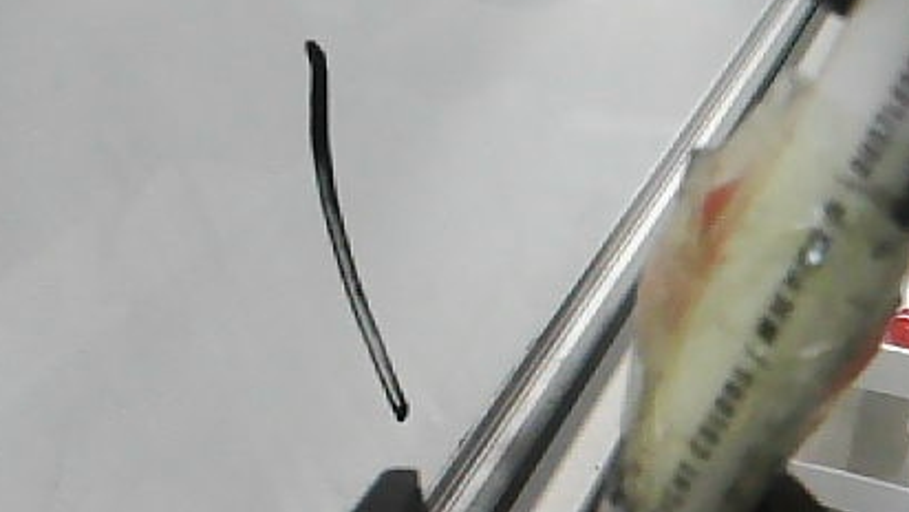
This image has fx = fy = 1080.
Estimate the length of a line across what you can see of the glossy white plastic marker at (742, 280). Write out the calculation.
Physical size ≈ 2.3 cm
Endpoints: (663, 243), (877, 344)
Size in the image = sqrt((877 - 663)^2 + (344 - 243)^2) = 237 px
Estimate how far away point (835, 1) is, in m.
0.099
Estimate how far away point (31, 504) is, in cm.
15.8
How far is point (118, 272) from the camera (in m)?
0.167
